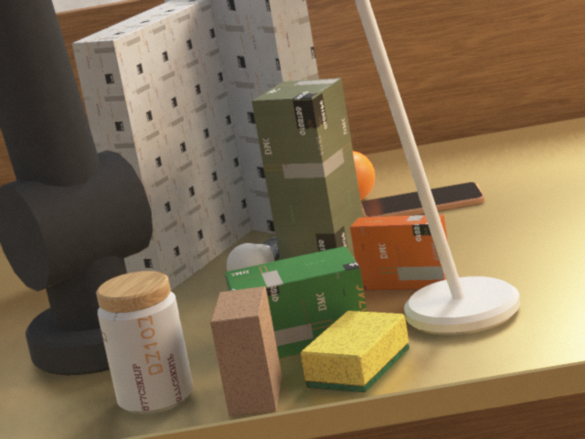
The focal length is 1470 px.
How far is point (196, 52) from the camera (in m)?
1.657
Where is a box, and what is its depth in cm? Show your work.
Location: (396, 252)
Endpoints: (396, 216), (399, 289)
Apparent size = sqrt((399 - 396)**2 + (289 - 216)**2) = 73 px
Real size ~ 7.5 cm
Distance = focal length * real size / apparent size = 1470 * 7.5 / 73 = 151.0 cm
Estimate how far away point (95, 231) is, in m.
1.405
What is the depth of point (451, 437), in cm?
218.7
